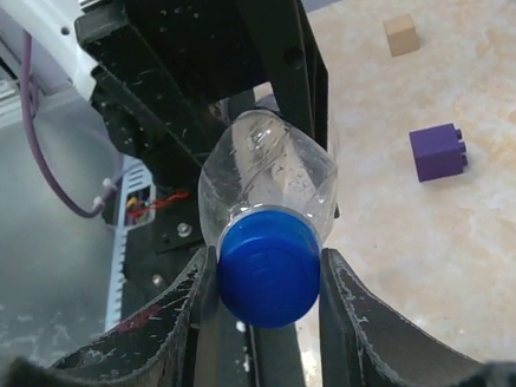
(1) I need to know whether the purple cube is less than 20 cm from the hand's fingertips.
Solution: no
